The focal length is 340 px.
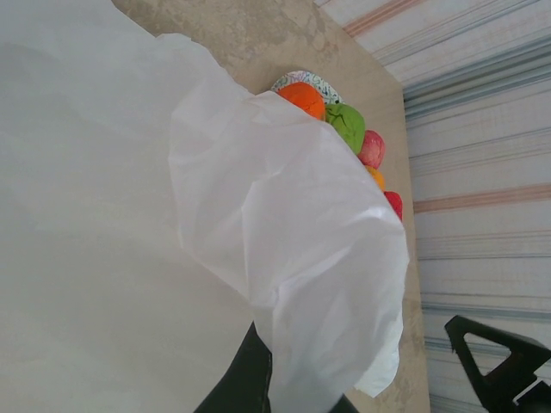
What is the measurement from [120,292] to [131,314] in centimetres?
1.9

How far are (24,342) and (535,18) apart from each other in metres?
0.794

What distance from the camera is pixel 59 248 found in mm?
224

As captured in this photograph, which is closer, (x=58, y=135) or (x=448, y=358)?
(x=58, y=135)

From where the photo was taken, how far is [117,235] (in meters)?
0.253

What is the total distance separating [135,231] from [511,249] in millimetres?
686

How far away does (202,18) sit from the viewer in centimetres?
33.6

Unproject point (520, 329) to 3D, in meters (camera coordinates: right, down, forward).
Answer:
(0.462, 0.234, 0.618)

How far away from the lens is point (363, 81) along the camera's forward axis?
1.983 feet

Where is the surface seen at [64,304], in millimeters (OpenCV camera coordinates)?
(-138, 66, 220)

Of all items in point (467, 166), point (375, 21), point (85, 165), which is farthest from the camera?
point (467, 166)

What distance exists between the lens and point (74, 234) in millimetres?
232

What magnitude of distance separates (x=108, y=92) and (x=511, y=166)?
718mm

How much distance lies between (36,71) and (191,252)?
171mm

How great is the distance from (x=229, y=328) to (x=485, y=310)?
587 mm

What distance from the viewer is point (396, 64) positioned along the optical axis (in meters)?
0.680

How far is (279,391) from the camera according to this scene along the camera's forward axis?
0.073m

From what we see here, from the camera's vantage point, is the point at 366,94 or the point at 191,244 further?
the point at 366,94

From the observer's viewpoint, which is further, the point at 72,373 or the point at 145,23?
the point at 145,23

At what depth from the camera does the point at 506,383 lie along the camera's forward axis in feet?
0.838

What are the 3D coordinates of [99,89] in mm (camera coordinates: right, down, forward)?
(-135, -90, 260)

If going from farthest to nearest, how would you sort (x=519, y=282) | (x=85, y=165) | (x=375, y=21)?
(x=519, y=282) → (x=375, y=21) → (x=85, y=165)

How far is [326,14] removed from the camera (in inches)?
20.95
